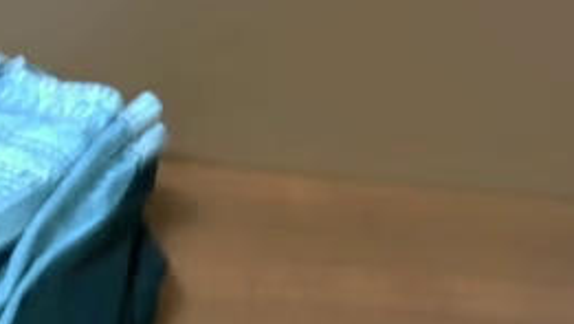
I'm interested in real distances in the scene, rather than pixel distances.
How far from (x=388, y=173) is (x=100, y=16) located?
0.285 m

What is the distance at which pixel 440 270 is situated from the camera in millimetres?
557

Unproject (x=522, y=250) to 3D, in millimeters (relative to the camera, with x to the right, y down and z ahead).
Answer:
(198, 75, 603)

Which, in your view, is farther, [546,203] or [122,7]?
[546,203]

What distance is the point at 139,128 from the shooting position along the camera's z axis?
1.707 ft

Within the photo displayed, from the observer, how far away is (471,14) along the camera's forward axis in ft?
1.951

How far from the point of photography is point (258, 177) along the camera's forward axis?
642 millimetres

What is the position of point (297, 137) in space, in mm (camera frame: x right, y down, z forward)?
(9, -20, 641)

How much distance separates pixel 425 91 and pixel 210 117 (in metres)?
0.186

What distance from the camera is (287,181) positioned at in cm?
64.5

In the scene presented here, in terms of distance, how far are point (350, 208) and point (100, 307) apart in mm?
275

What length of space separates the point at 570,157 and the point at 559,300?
17.5 cm

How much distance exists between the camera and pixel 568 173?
2.227 ft

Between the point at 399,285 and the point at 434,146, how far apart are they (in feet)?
0.561

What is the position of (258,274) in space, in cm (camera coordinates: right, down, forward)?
(-2.1, 8.2, 51.4)

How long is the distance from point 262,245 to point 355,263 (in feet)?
0.238

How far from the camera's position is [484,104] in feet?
2.089

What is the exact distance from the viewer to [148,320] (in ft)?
1.377

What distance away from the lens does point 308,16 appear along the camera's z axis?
588 millimetres
